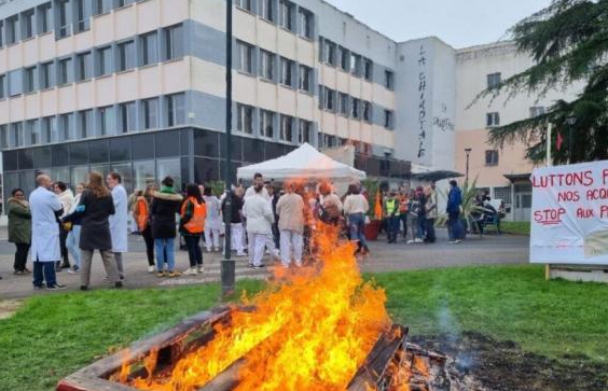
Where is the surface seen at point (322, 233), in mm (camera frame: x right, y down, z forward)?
(456, 912, 12852)

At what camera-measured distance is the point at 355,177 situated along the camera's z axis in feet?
56.6

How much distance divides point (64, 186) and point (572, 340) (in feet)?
33.2

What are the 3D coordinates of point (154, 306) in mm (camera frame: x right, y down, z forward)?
(-2074, 1544, 7393)

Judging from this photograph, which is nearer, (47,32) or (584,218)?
(584,218)

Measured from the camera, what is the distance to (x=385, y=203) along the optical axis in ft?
63.9

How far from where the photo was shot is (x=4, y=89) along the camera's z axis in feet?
113

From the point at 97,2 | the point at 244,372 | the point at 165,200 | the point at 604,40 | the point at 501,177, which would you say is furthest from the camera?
the point at 501,177

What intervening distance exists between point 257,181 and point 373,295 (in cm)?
700

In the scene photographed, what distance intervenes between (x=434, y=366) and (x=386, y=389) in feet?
3.04

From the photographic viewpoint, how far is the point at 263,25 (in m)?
30.4

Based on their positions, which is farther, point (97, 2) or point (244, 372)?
point (97, 2)

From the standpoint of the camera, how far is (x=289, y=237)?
11.5 metres

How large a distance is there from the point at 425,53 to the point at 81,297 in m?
40.0

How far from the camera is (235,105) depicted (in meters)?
28.7

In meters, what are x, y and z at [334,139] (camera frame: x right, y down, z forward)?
(2.17, -3.95, 37.69)

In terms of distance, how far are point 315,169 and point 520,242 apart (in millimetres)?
7671

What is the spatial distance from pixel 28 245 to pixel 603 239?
35.5 feet

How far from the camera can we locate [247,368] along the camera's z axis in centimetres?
309

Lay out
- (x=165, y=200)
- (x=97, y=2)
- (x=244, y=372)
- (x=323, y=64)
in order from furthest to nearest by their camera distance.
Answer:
(x=323, y=64) > (x=97, y=2) > (x=165, y=200) > (x=244, y=372)

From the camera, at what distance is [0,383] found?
4429mm

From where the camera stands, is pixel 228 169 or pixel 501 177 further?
pixel 501 177

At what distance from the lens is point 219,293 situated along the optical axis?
833 centimetres
